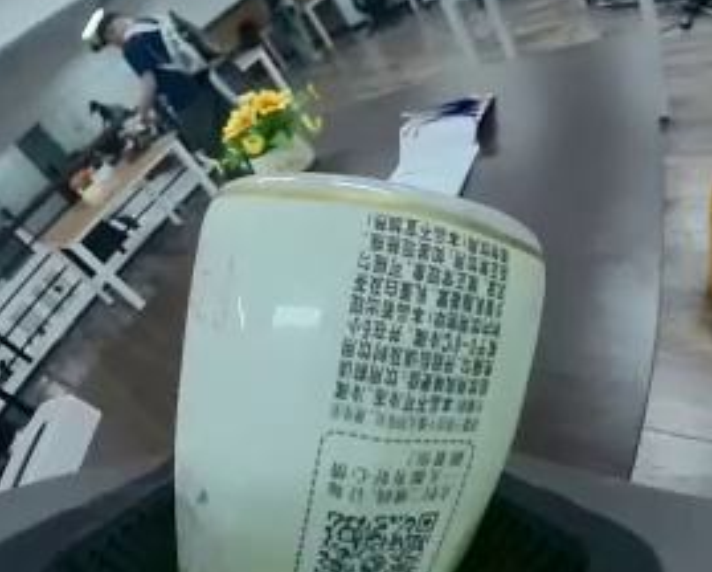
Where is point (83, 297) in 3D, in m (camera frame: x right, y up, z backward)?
(-2.541, -0.146, -3.268)

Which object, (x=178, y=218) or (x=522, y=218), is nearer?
(x=522, y=218)

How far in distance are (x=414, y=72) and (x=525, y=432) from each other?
3.541 meters

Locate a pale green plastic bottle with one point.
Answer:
(350, 477)

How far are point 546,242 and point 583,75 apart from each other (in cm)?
35.4

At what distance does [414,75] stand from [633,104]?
3.147 meters

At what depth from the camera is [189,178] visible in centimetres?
397.7

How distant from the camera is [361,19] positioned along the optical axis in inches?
212.00

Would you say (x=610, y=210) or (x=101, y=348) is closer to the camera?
(x=610, y=210)

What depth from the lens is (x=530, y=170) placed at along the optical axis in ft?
1.518

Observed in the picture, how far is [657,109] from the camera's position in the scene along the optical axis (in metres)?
0.410

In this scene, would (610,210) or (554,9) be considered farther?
(554,9)

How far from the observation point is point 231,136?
0.737 metres

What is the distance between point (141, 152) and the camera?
8.170ft

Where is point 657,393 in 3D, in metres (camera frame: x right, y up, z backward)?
(0.791, -0.288, -0.926)

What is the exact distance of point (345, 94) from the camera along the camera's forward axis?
3681 millimetres

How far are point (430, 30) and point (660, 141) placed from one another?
170.98 inches

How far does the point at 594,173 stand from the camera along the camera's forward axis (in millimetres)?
406
